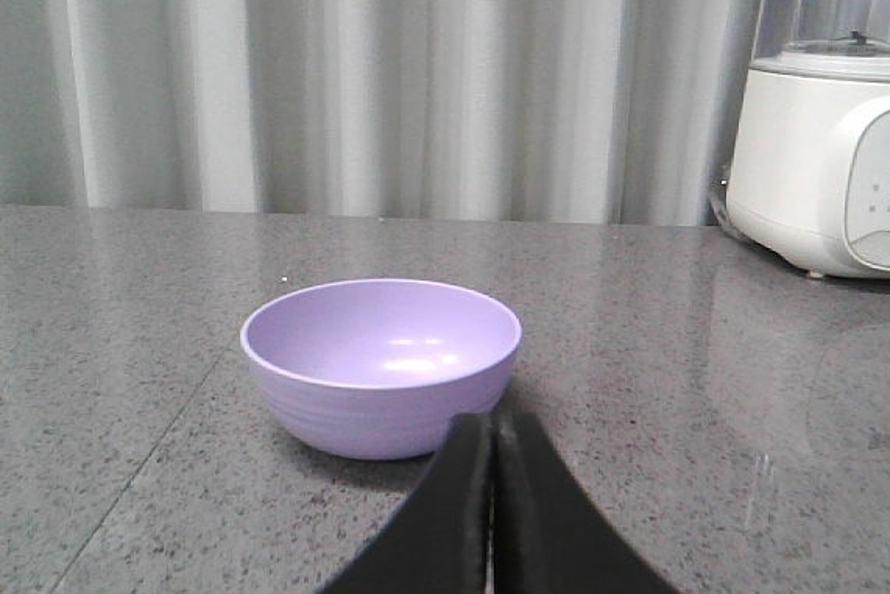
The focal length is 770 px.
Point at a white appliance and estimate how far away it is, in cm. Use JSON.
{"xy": [864, 176], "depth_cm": 59.5}
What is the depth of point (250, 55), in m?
0.757
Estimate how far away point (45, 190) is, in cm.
82.5
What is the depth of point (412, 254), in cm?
68.7
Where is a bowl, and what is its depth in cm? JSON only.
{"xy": [365, 367], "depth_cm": 42.2}
